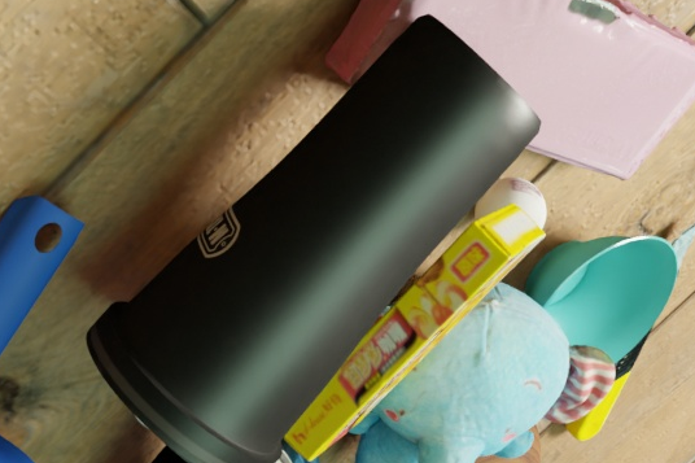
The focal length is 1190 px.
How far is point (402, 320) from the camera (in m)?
0.586
